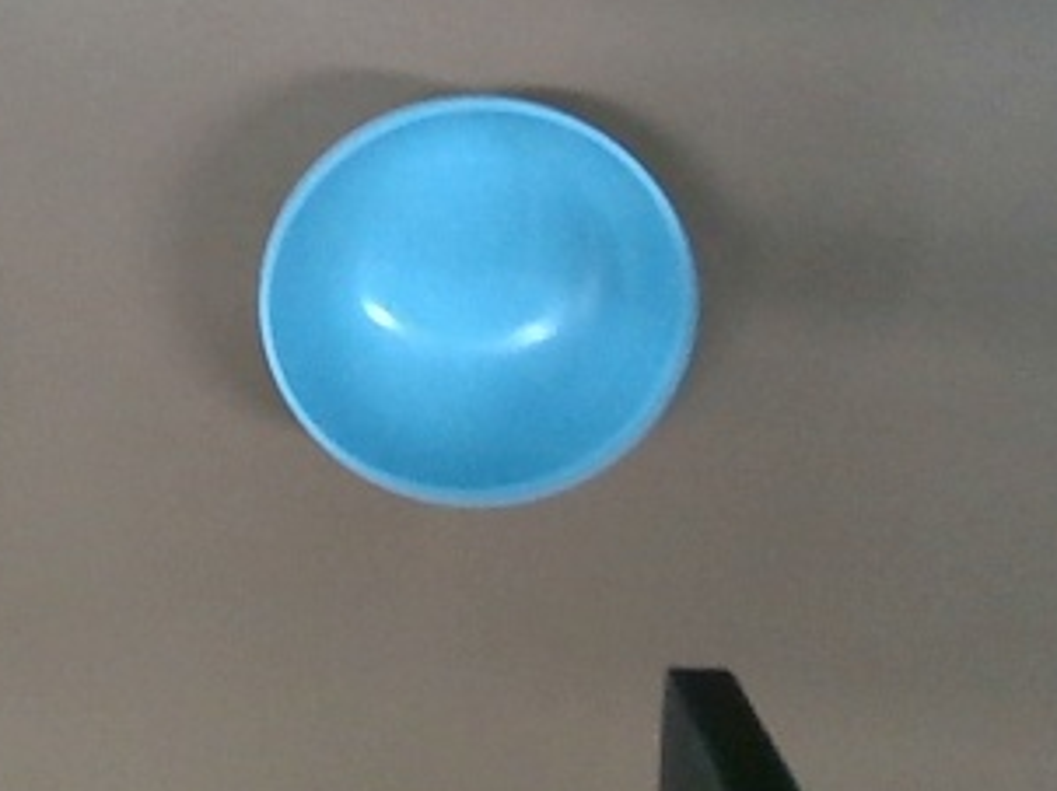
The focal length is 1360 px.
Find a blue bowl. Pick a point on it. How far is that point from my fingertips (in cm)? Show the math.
Where the fingertips would meet: pixel (265, 741), depth ≈ 16.4 cm
Blue bowl: pixel (474, 267), depth ≈ 46.4 cm
Ahead = object depth - fingertip depth = 46.4 - 16.4 = 30.0 cm
Right of the fingertips ≈ 5.2 cm
Down from the fingertips ≈ -4.9 cm
Distance = sqrt(ahead^2 + right^2 + down^2) = sqrt(30.0^2 + 5.2^2 + (-4.9)^2) = 30.8 cm
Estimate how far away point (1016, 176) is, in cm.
45.6
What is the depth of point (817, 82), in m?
0.451
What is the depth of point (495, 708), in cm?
53.2
